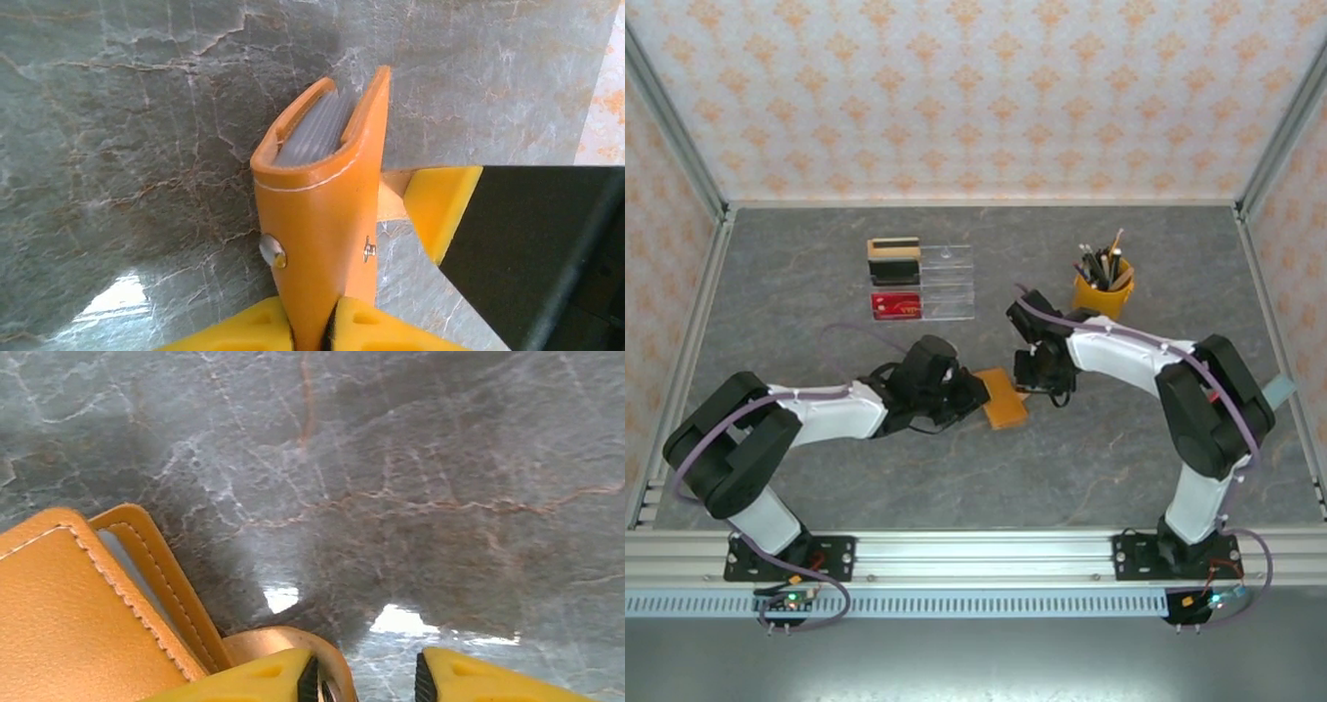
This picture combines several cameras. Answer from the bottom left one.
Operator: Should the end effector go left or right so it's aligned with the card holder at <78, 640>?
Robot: left
